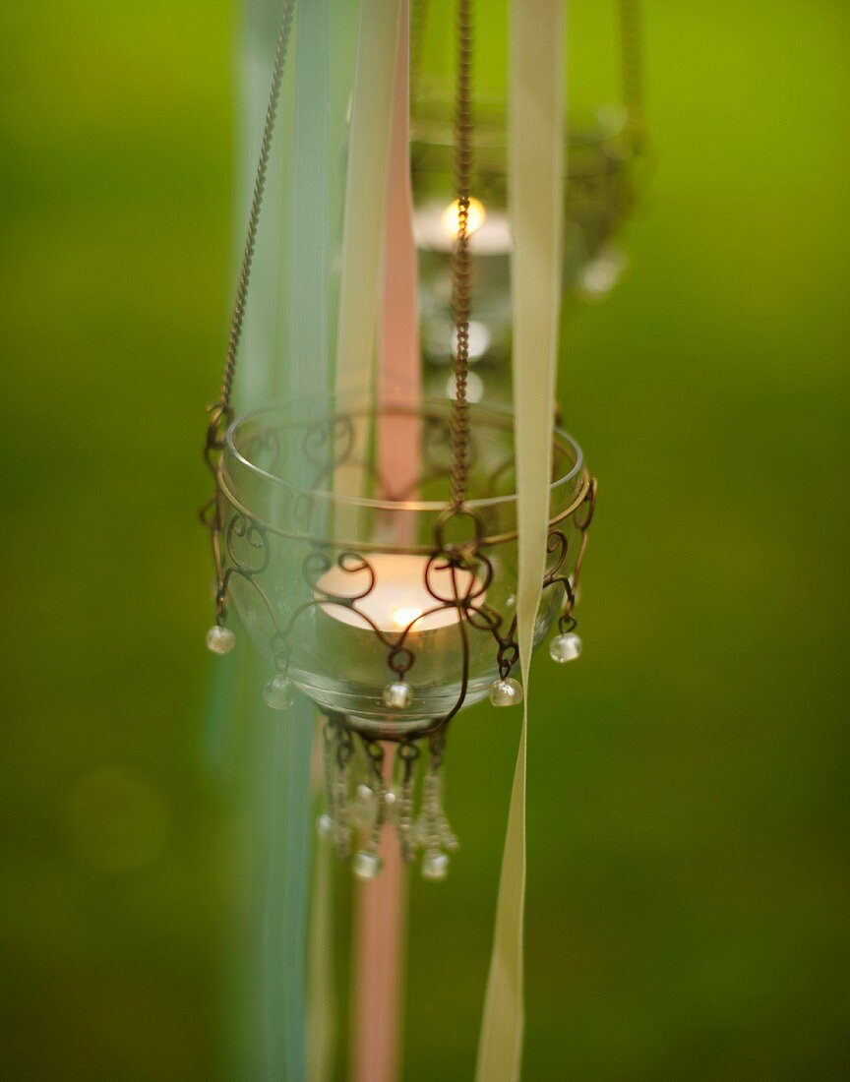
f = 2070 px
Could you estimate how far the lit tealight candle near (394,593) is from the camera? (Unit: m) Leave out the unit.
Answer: 0.497
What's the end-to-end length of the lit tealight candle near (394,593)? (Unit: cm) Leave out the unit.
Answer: 3.6
